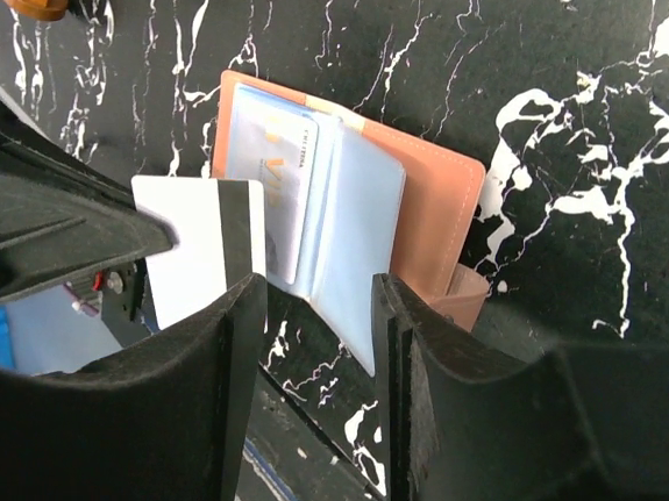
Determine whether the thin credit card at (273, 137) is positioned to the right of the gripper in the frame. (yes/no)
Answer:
no
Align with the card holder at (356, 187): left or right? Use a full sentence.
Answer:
To center on the card holder at (356, 187), the arm must translate right.
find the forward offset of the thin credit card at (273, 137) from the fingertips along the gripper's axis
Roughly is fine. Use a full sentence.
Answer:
Only counting the approach direction, the thin credit card at (273, 137) is forward of the fingertip plane by 9 centimeters.
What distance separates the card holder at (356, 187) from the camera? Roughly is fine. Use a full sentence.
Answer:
The estimated depth of the card holder at (356, 187) from the camera is 19 centimeters.
